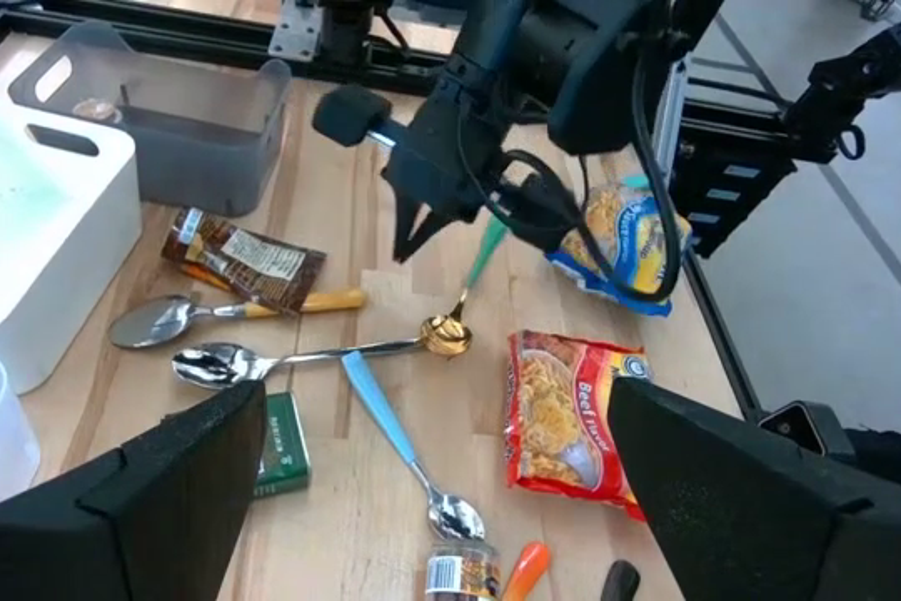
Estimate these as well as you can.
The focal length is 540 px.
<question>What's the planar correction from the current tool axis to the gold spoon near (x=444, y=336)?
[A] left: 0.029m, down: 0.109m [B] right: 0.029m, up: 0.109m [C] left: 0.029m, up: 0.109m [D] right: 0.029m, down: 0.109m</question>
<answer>D</answer>
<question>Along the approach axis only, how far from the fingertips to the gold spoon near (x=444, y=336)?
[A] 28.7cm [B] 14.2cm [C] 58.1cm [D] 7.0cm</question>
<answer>A</answer>
